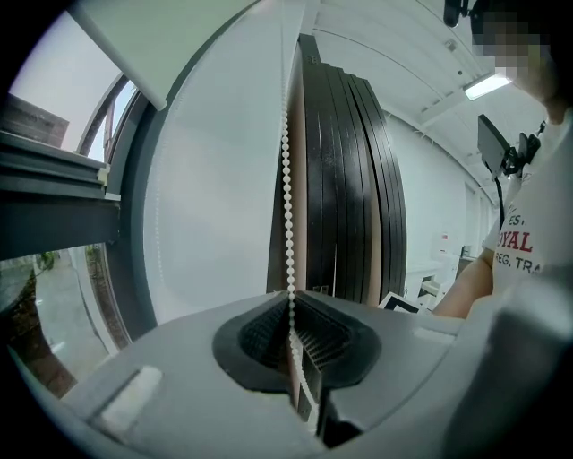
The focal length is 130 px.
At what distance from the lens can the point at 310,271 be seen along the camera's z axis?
263mm

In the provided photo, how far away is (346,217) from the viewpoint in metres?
0.37

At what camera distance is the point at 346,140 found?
35.9cm

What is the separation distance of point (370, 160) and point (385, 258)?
332mm

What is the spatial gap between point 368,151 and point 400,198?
0.645ft

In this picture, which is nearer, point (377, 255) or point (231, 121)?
point (231, 121)

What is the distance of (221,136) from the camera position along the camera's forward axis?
20.7 centimetres

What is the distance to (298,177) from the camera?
265mm

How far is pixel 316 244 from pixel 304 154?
7.19 inches

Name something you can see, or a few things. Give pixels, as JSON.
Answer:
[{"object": "bead chain", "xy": [287, 178]}]

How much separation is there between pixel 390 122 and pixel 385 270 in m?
2.03

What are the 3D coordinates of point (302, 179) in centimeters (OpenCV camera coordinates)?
(3.1, -9.7, 26.1)

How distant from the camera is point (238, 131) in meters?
0.21

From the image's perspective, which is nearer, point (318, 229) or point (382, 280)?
point (318, 229)

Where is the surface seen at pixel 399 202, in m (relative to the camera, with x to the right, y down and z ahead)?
(0.392, -0.091, 0.386)

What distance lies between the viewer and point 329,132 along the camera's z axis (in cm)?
24.9

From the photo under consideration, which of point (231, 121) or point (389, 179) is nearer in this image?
point (231, 121)

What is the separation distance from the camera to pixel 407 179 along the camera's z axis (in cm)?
127.2
